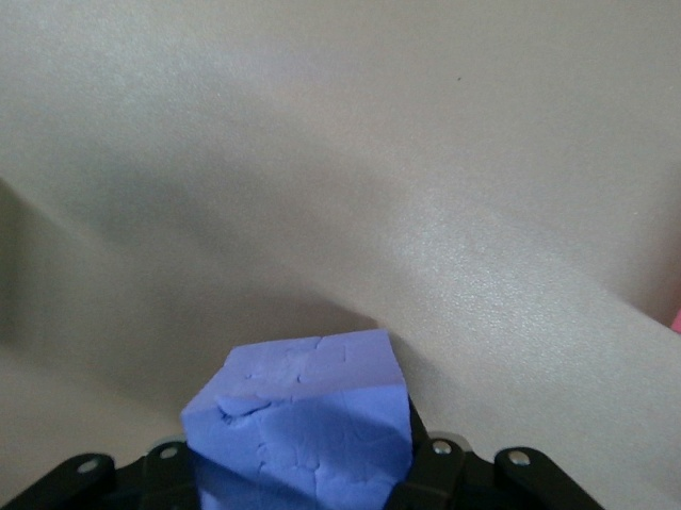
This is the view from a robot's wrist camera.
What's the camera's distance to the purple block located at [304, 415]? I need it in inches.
About 4.3 inches from the camera.
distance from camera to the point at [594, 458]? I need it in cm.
Maybe 17.6 centimeters.
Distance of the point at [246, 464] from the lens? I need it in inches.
The depth is 4.4 inches.
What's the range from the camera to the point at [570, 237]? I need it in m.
Roughly 0.170 meters from the viewpoint.
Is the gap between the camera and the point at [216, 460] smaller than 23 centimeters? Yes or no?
Yes
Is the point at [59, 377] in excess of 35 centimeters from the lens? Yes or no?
No
